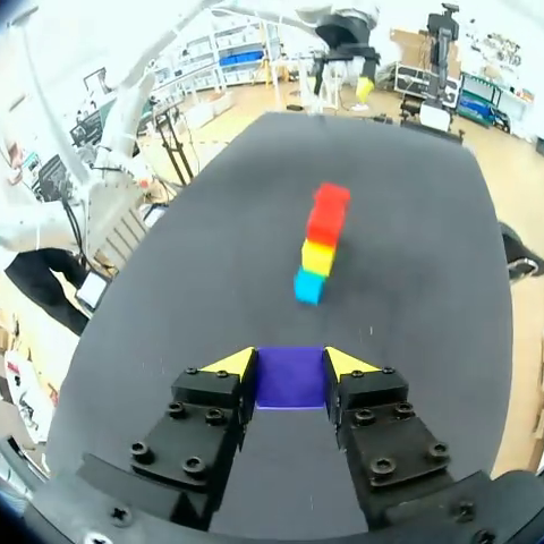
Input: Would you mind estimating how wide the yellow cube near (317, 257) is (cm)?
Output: To grasp the yellow cube near (317, 257), the gripper must open about 3.3 cm.
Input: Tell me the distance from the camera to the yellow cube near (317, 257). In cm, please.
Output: The estimated depth of the yellow cube near (317, 257) from the camera is 24.9 cm.
